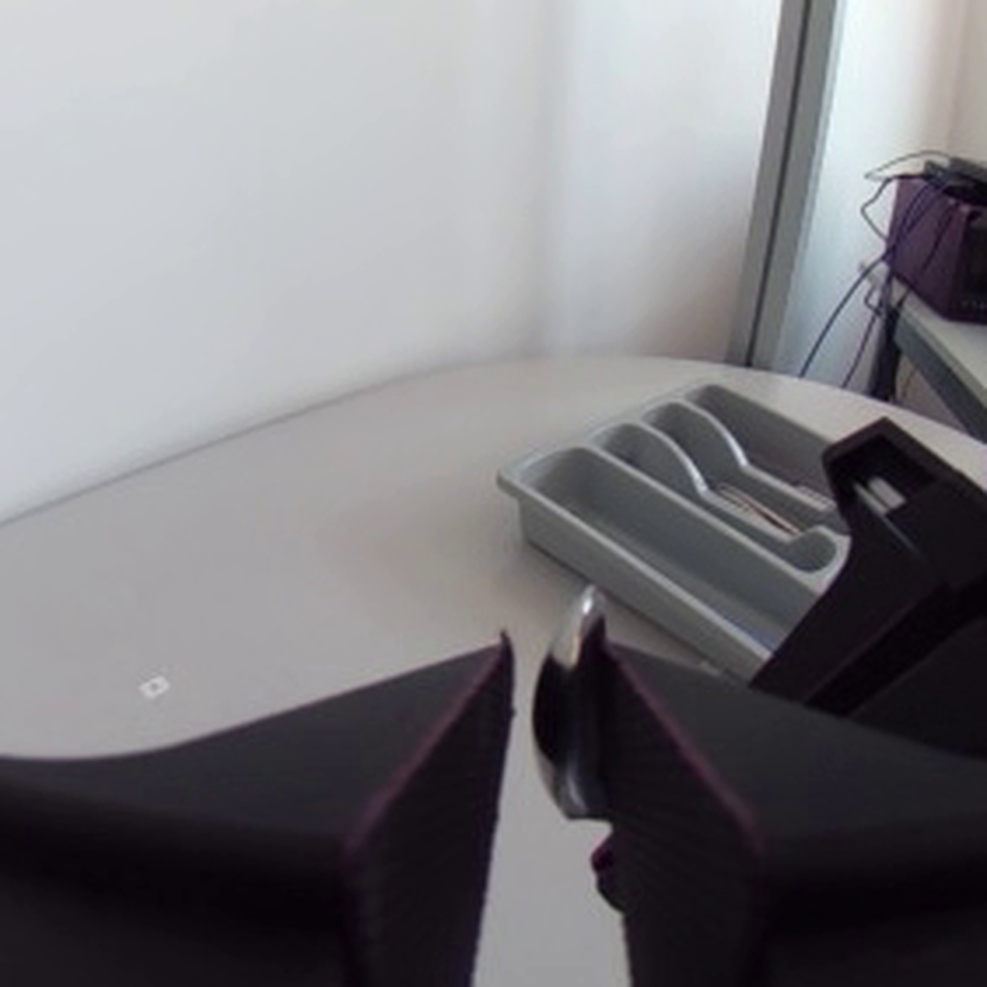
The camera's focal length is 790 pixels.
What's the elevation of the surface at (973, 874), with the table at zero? Its height is 34.9 cm.
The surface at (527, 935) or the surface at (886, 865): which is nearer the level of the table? The surface at (527, 935) is lower.
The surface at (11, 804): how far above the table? It's 34.7 cm up.
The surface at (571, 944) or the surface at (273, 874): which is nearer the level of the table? The surface at (571, 944) is lower.
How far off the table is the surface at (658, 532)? It's 2.3 cm up.
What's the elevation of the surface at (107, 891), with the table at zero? Its height is 34.4 cm.
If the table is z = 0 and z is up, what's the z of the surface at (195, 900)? It's 34.5 cm up.
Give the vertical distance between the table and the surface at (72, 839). It's 34.7 cm up.
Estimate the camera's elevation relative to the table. The camera is at 38.7 cm.
